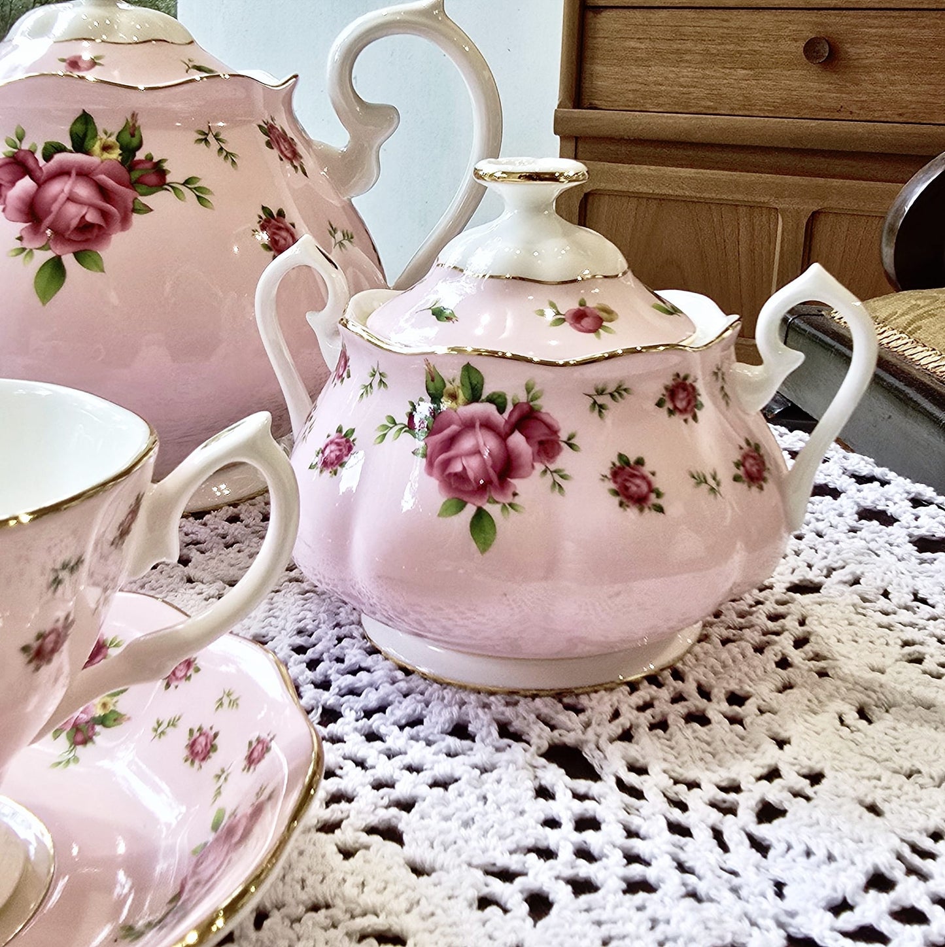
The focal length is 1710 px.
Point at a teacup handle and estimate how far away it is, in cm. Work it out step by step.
Position in the image: (166, 547)
Edge pixels: (38, 738), (271, 420)
Span in the image = √((271 − 38)² + (738 − 420)²) = 394 px
True span ≈ 6.5 cm
Distance from the camera = focal length × true span / span in the image = 1710 × 6.5 / 394 = 28.2 cm
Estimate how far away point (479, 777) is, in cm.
30.1
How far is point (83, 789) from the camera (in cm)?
29.4
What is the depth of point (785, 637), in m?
0.345
